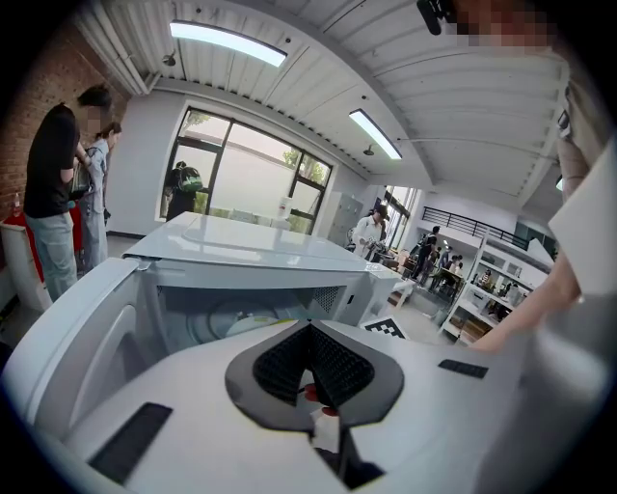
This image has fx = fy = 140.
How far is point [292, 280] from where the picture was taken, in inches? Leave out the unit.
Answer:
7.5
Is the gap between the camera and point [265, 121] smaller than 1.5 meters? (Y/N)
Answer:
N
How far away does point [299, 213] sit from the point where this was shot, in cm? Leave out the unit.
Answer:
380.9
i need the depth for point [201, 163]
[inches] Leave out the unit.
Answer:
88.9
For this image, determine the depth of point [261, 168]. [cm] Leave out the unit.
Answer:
290.3
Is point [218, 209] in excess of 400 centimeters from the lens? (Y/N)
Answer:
N
